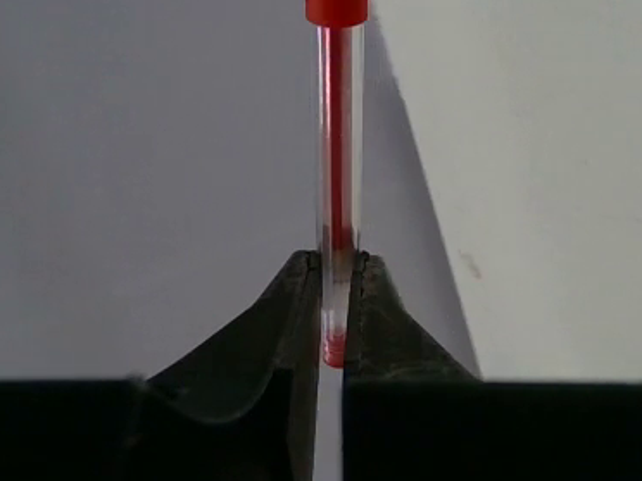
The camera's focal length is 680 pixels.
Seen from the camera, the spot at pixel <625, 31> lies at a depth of 299 millimeters.
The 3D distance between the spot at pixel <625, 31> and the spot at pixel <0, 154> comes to 485 millimeters.
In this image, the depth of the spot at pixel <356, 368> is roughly 84 millimeters.
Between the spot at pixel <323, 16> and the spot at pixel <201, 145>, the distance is 511 millimeters.
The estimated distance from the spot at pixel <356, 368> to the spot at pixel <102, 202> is 548 millimeters.
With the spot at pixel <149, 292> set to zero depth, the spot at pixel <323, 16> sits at -518 millimeters.
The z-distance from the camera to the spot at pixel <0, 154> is 567 millimeters.
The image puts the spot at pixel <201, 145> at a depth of 603 millimeters.
